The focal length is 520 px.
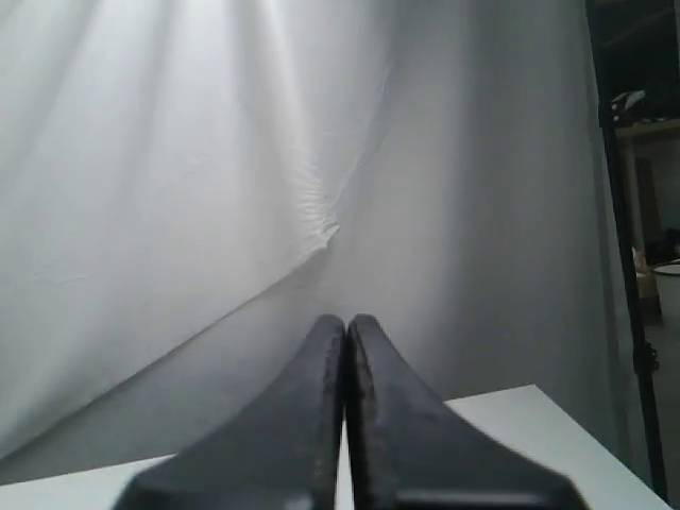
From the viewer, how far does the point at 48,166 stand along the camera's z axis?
32.62 inches

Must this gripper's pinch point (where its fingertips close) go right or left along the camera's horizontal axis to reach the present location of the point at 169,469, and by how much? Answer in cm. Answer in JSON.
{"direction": "left", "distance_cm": 2.0}

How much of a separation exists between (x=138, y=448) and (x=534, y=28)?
99.9 cm

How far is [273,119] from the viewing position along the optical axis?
864mm

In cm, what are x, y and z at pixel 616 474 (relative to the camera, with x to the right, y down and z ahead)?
(27.6, 23.9, 52.5)

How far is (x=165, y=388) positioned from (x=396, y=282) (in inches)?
17.36

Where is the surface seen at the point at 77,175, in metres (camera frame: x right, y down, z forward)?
(-0.416, -0.092, 0.837)

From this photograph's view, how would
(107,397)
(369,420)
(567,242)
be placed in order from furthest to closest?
(567,242) > (107,397) > (369,420)

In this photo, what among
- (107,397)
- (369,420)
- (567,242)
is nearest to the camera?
(369,420)

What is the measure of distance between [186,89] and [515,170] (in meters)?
0.582

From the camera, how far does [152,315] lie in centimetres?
88.1

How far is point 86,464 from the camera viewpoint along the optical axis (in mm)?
889

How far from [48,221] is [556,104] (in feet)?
2.888

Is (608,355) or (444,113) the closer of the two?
(444,113)

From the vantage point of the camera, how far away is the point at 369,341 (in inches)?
3.98

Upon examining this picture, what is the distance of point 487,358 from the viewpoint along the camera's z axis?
977 millimetres

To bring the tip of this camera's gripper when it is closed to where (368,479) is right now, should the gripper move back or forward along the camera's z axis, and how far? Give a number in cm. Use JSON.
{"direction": "back", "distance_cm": 5.5}

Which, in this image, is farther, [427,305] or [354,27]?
[427,305]

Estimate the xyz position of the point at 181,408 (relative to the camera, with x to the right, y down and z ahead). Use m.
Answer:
(-0.275, 0.303, 0.914)

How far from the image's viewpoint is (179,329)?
2.927 ft

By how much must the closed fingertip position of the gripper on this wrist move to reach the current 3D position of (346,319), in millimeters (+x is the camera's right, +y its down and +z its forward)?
(11, 113, 779)

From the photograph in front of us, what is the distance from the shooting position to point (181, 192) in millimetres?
862

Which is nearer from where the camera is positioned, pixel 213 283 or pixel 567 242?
pixel 213 283

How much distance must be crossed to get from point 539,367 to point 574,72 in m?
0.543

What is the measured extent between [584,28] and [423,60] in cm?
30.9

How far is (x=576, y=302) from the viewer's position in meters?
0.992

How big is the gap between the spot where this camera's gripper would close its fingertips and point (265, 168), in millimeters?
778
